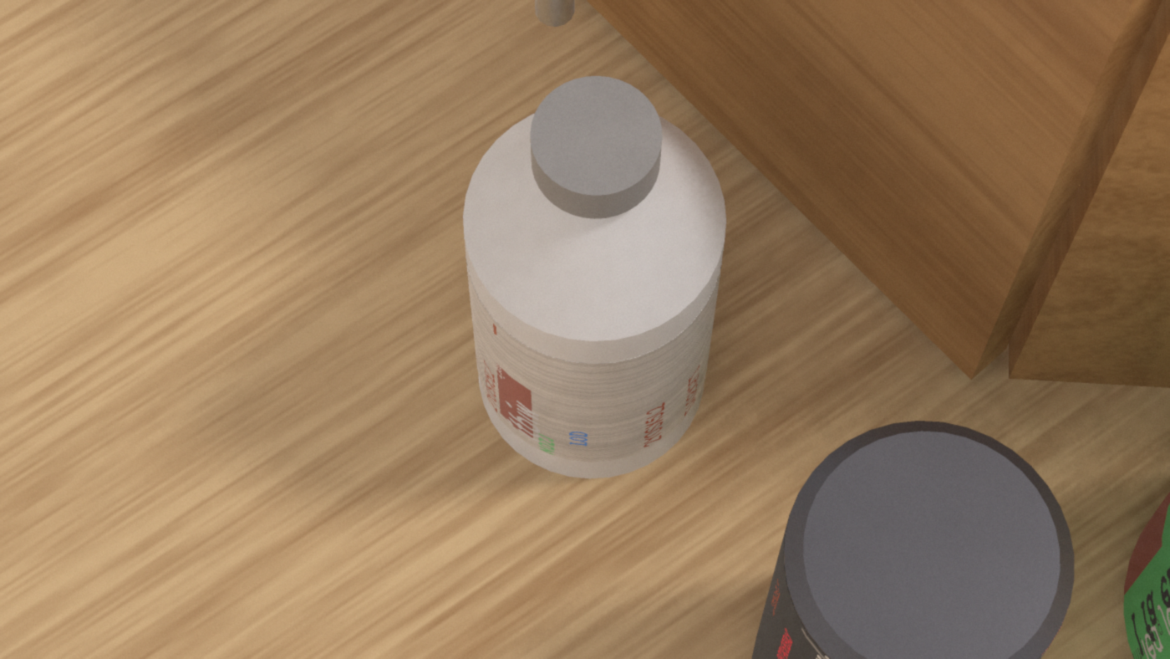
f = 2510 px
point (1061, 585) z distance from camera: 566 mm
dist the bottle at (593, 279) to point (1152, 41): 140 mm
the bottle at (593, 279) z distance from camera: 591 mm
